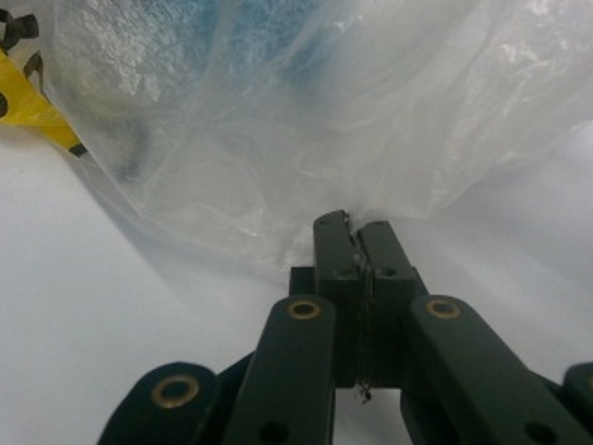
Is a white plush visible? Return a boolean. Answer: false
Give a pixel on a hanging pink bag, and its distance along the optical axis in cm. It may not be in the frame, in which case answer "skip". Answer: skip
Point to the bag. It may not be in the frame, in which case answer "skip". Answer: (x=338, y=119)
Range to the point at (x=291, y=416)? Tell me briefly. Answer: That's 4.9 cm.
